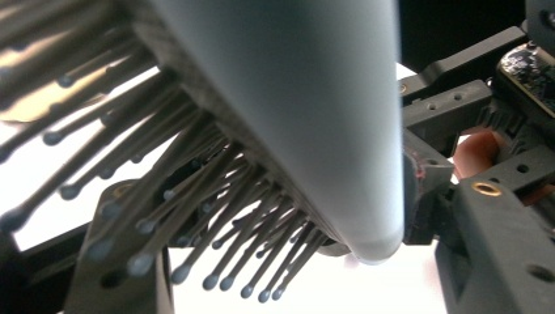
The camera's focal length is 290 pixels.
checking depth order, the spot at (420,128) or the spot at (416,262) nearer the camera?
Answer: the spot at (420,128)
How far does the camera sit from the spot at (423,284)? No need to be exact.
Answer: about 206 millimeters
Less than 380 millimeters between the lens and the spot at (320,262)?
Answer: yep
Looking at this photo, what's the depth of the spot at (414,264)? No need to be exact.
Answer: about 215 millimeters
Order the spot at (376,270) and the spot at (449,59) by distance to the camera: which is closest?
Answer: the spot at (449,59)
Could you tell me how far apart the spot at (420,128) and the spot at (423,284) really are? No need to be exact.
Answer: about 146 millimeters
